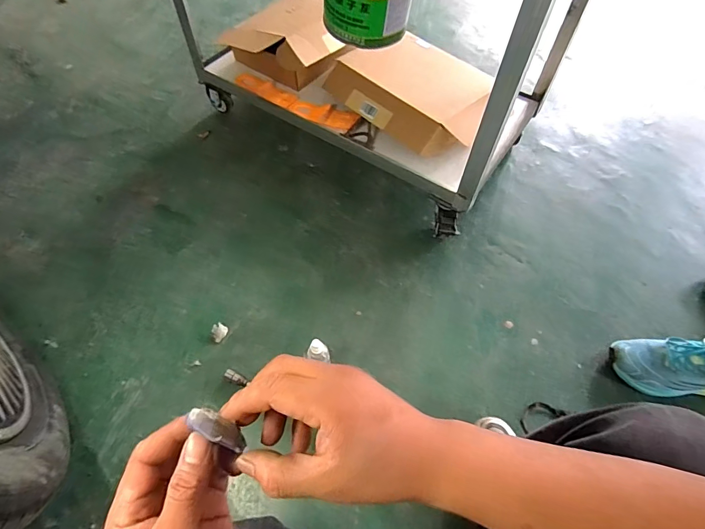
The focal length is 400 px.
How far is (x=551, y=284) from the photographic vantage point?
95.1cm

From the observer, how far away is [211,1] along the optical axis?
1.62 metres

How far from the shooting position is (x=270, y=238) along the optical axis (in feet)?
3.38

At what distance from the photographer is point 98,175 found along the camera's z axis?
115.7 cm

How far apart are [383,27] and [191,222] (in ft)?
2.25

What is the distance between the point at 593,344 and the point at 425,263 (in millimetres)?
403

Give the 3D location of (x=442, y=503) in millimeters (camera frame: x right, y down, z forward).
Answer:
(57, 154, 256)

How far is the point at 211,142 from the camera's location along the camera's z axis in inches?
48.46

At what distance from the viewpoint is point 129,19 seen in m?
1.56

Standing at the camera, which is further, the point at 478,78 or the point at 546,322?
the point at 478,78

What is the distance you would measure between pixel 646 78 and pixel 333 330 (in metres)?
1.37

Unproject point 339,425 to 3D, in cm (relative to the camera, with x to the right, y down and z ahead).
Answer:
(-0.8, 10.1, 24.9)

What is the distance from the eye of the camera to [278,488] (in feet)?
0.82

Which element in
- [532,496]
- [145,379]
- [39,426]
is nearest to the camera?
[532,496]

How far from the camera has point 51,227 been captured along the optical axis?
41.22 inches

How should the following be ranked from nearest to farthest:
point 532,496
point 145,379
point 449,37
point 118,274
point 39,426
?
point 532,496
point 39,426
point 145,379
point 118,274
point 449,37

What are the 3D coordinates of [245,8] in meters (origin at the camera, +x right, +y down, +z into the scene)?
(-0.435, -1.041, 1.618)

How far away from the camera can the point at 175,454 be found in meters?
0.27

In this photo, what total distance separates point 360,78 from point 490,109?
1.301 feet

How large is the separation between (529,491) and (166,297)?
34.88 inches

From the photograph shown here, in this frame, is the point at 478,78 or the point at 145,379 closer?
the point at 145,379

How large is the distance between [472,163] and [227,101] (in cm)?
82.4

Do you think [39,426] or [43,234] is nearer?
[39,426]
